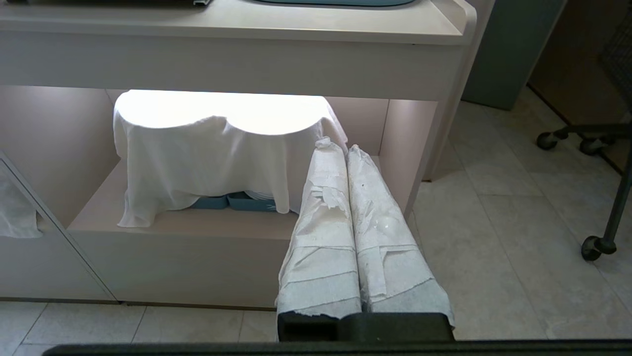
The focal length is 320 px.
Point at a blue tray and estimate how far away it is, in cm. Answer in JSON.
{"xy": [207, 201], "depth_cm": 86.0}
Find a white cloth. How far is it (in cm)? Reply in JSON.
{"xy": [209, 144], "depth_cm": 75.5}
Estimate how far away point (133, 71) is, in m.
0.52
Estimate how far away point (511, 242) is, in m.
1.31
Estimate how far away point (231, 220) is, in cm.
85.1
